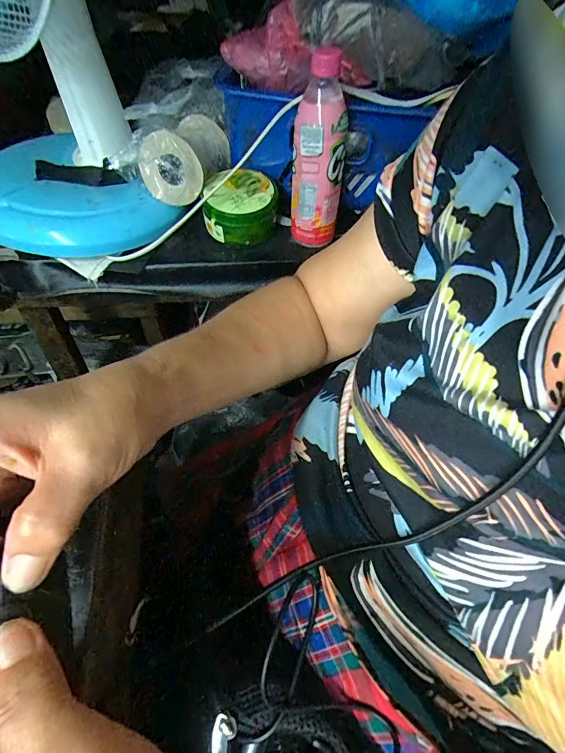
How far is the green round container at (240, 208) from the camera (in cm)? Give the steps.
Endpoints: (242, 168), (242, 247)
Physical size ≈ 11.2 cm
Apparent size = 247 − 168 = 79 px
Focal length ≈ 380 px
Distance = focal length × physical size ÷ apparent size = 380 × 11.2 ÷ 79 = 53.9 cm
